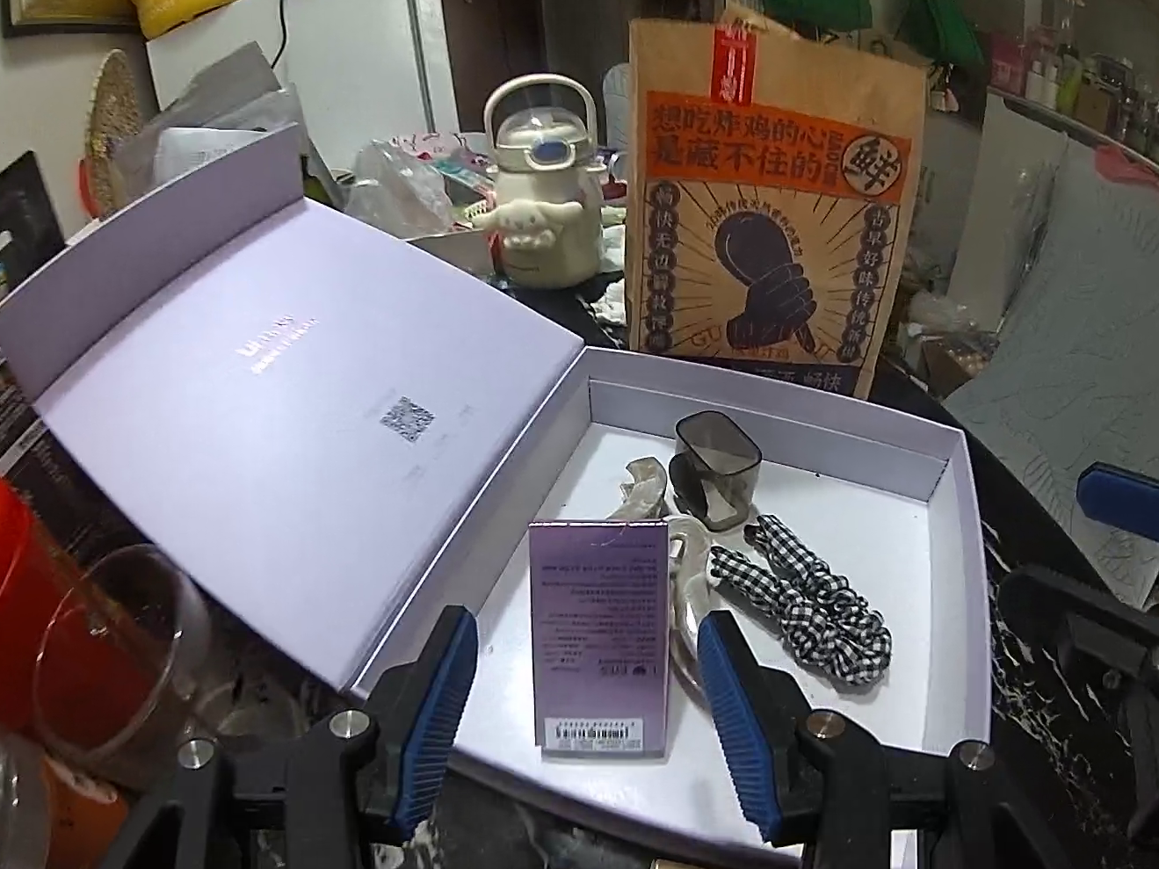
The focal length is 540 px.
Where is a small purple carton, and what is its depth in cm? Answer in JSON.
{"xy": [597, 636], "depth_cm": 18.9}
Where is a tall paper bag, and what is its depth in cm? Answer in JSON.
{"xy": [768, 210], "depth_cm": 23.5}
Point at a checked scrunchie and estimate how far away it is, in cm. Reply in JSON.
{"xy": [804, 603], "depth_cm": 21.0}
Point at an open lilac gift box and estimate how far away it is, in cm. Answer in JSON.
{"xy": [959, 502], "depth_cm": 22.3}
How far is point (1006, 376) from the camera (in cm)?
60.6
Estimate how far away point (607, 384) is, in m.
0.309
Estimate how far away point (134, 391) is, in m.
0.183
